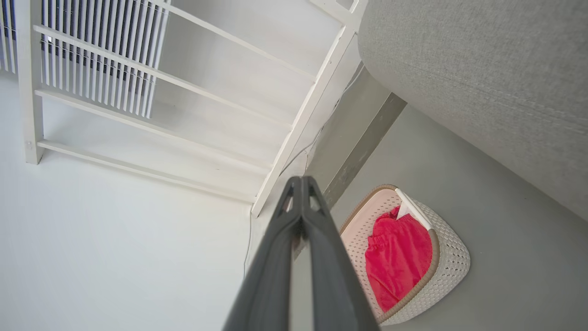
What is the distance between the camera and the spot at pixel 56,208?
A. 12.4 inches
B. 29.8 inches
C. 8.0 inches
D. 19.2 inches

B

What's the range from the camera to the spot at pixel 467,219?
A. 3.7 inches
B. 10.3 inches
C. 6.2 inches
D. 17.2 inches

D

From where the camera stands, is the spot at pixel 179,291 or the spot at pixel 485,77 closer?
A. the spot at pixel 179,291
B. the spot at pixel 485,77

B

